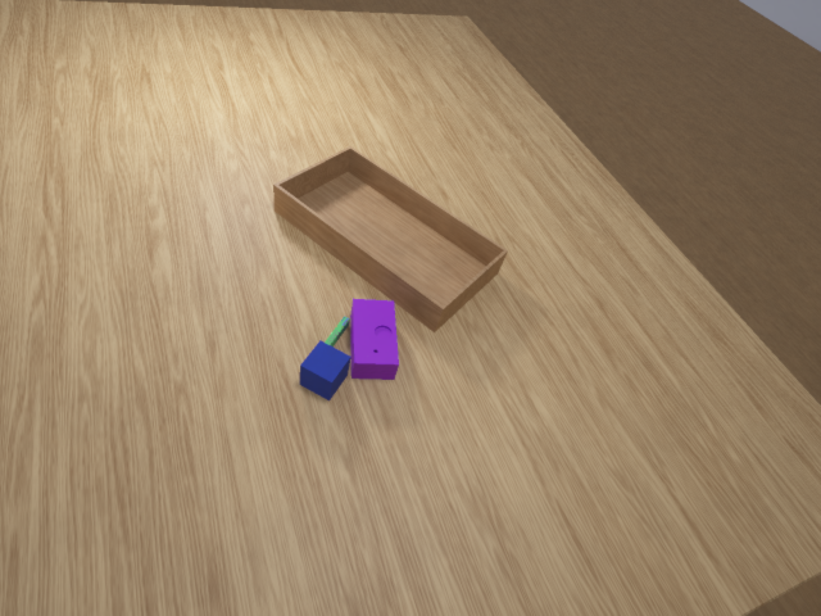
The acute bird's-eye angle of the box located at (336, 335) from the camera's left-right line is 65 degrees.
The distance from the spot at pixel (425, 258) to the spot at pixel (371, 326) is 7 inches.
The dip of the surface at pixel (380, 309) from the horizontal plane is 0 degrees.
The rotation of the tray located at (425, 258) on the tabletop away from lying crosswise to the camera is 39 degrees.
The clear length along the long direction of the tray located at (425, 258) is 12 inches.
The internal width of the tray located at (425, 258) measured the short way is 6 inches.
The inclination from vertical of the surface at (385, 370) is 2 degrees.
